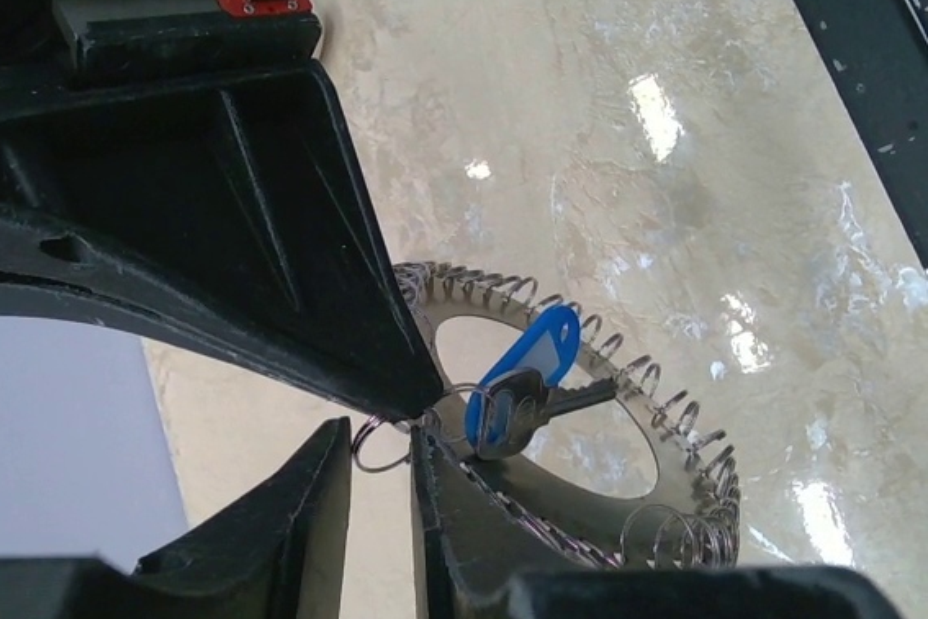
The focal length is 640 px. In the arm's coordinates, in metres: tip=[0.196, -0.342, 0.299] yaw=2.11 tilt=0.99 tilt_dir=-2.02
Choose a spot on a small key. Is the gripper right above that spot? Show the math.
Small key: at (526, 405)
Where the gripper would land: (714, 345)
Error right in the picture ~ 0.021 m (measured parallel to the ground, though from here the point appears left of the landing spot)
Error up in the picture ~ 0.005 m (measured parallel to the ground, though from here the point appears below the landing spot)
Picture right, in the arm's axes = (cos(yaw), sin(yaw)) = (cos(2.11), sin(2.11)) = (-0.513, 0.858)
Picture up, in the arm's axes = (-sin(yaw), cos(yaw)) = (-0.858, -0.513)
Move = error right * picture right + error up * picture up = 0.021 * (-0.513, 0.858) + 0.005 * (-0.858, -0.513) = (-0.015, 0.015) m
New position = tip + move = (0.196, -0.342) + (-0.015, 0.015) = (0.181, -0.327) m
Length of the move = sqrt((-0.015)**2 + 0.015**2) = 0.021 m
Lined up (within 0.02 m)? 0.021 >= 0.02, so no
